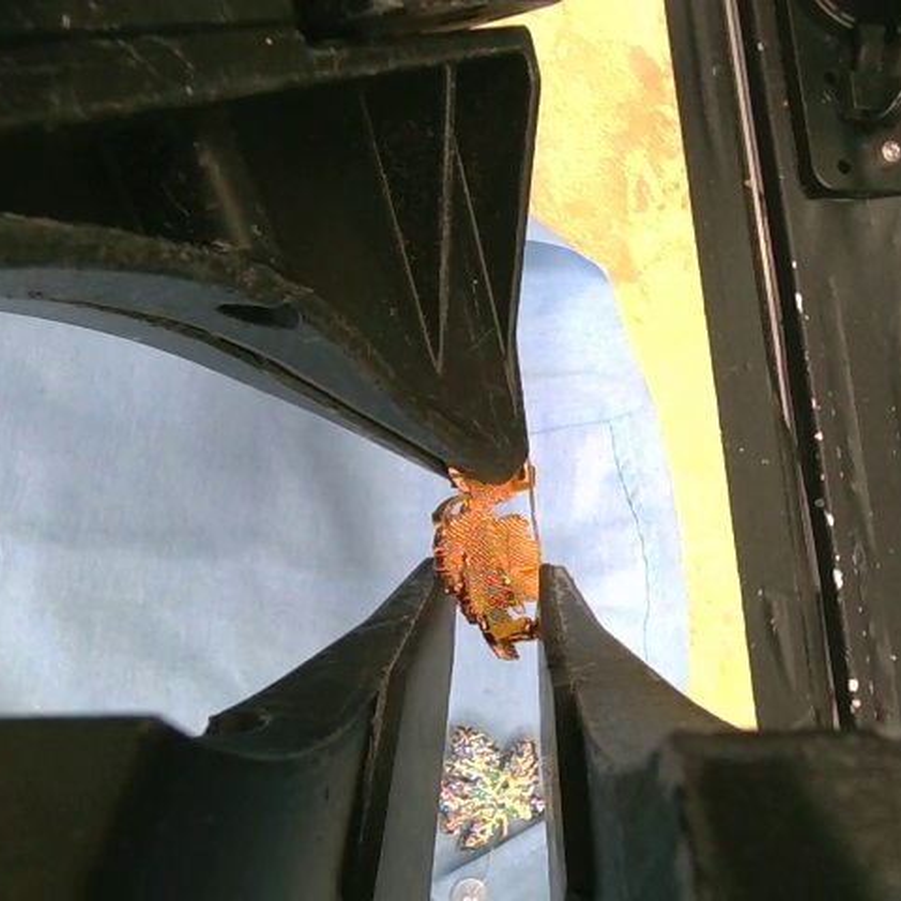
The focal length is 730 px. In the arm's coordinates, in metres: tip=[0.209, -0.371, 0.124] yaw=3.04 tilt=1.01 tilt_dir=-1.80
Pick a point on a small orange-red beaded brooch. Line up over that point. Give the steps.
Small orange-red beaded brooch: pixel (488, 552)
Spot straight below the gripper: (495, 577)
Error right in the picture ≈ -0.002 m
Error up in the picture ≈ 0.005 m
Picture right, in the arm's axes = (cos(yaw), sin(yaw)) = (cos(3.04), sin(3.04)) = (-0.995, 0.101)
Picture up, in the arm's axes = (-sin(yaw), cos(yaw)) = (-0.101, -0.995)
Move = error right × picture right + error up × picture up = -0.002 × (-0.995, 0.101) + 0.005 × (-0.101, -0.995) = (0.001, -0.005) m
Goal = tip + move = (0.209, -0.371) + (0.001, -0.005) = (0.210, -0.376) m
Length of the move = √(0.001² + (-0.005)²) = 0.005 m
Lined up already (within 0.02 m)? 0.005 < 0.02, so yes
